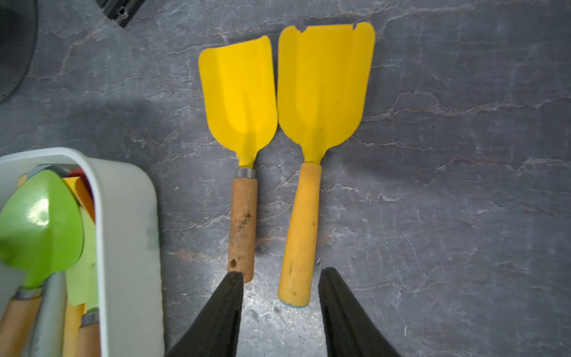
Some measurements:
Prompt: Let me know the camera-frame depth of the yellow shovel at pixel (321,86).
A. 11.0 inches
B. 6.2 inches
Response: B

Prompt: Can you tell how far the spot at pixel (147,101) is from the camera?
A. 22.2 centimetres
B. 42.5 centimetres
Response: A

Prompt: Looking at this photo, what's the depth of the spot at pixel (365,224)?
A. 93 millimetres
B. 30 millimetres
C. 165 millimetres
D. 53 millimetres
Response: C

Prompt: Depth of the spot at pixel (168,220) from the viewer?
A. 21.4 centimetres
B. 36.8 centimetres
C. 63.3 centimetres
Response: A

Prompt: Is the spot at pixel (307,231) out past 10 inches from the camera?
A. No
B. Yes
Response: A

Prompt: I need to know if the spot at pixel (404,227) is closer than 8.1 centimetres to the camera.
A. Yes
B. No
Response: B

